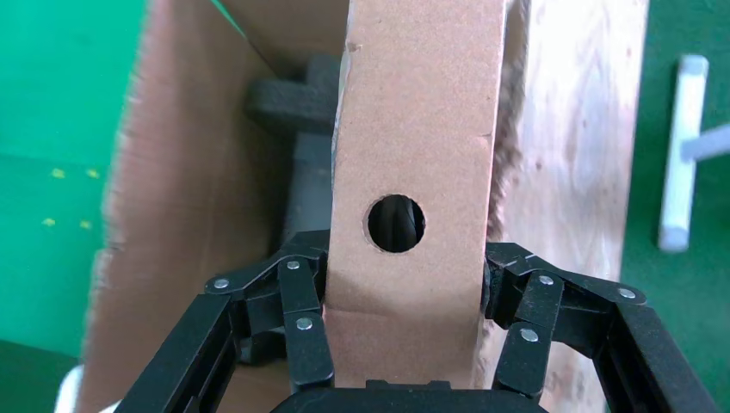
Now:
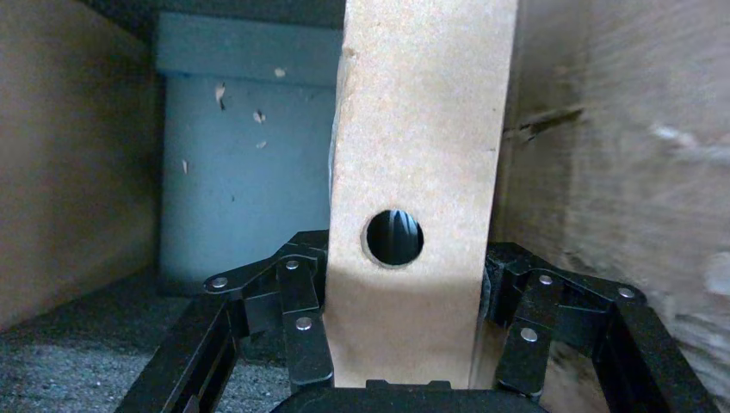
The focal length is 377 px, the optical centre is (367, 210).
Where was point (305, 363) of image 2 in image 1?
on the gripper
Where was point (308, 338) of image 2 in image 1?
on the gripper
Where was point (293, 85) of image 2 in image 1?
hidden
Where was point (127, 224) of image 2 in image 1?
[249, 235]
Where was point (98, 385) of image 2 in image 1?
hidden
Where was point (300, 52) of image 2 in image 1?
hidden
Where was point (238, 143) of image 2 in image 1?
[318, 193]
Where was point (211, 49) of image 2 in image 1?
[312, 145]
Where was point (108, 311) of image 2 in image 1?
hidden
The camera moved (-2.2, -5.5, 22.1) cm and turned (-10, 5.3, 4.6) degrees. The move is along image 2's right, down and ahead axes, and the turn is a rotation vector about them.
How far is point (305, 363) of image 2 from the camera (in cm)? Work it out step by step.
In image 1: it moves with the camera, so can't triangulate
Estimated depth: about 7.8 cm
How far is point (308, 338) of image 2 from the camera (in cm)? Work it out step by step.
In image 1: it moves with the camera, so can't triangulate
Estimated depth: about 8.5 cm
